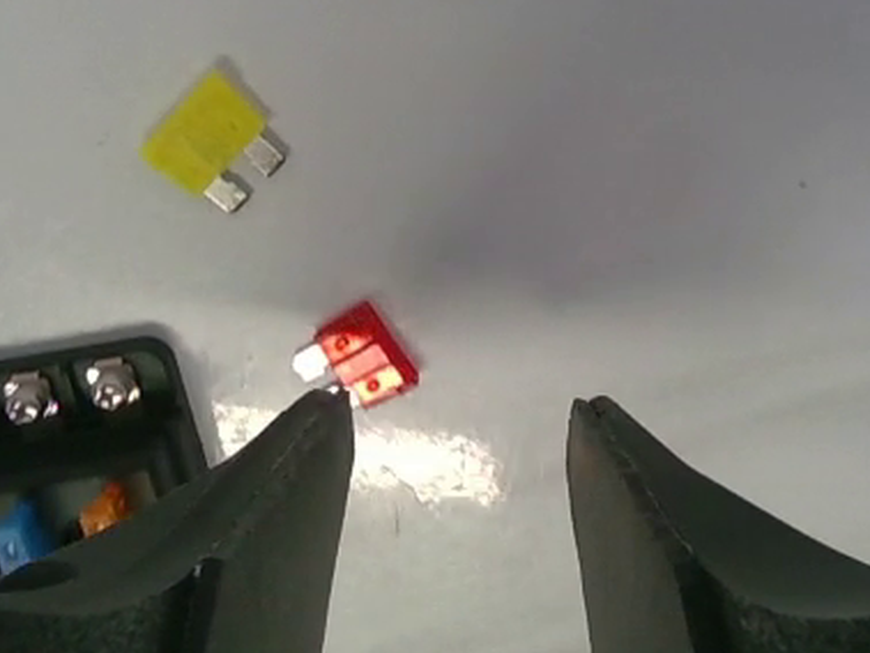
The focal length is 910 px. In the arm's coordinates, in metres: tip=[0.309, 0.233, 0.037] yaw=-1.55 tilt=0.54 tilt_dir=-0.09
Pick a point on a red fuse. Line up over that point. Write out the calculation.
Red fuse: at (355, 346)
Spot straight below the gripper: (438, 357)
Error right in the picture ≈ -0.016 m
Error up in the picture ≈ 0.004 m
Picture right, in the arm's axes = (cos(yaw), sin(yaw)) = (cos(-1.55), sin(-1.55)) = (0.021, -1.000)
Picture up, in the arm's axes = (-sin(yaw), cos(yaw)) = (1.000, 0.021)
Move = error right × picture right + error up × picture up = -0.016 × (0.021, -1.000) + 0.004 × (1.000, 0.021) = (0.004, 0.016) m
New position = tip + move = (0.309, 0.233) + (0.004, 0.016) = (0.313, 0.249) m
Distance to move = √(0.004² + 0.016²) = 0.016 m
Lined up before the move (within 0.02 m)? 0.016 < 0.02, so yes
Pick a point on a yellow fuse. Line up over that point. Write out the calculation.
Yellow fuse: at (217, 125)
Spot straight below the gripper: (438, 357)
Error right in the picture ≈ -0.037 m
Error up in the picture ≈ 0.045 m
Picture right, in the arm's axes = (cos(yaw), sin(yaw)) = (cos(-1.55), sin(-1.55)) = (0.021, -1.000)
Picture up, in the arm's axes = (-sin(yaw), cos(yaw)) = (1.000, 0.021)
Move = error right × picture right + error up × picture up = -0.037 × (0.021, -1.000) + 0.045 × (1.000, 0.021) = (0.044, 0.038) m
New position = tip + move = (0.309, 0.233) + (0.044, 0.038) = (0.353, 0.271) m
Distance to move = √(0.044² + 0.038²) = 0.058 m
Lined up before the move (within 0.02 m)? 0.058 ≥ 0.02, so no
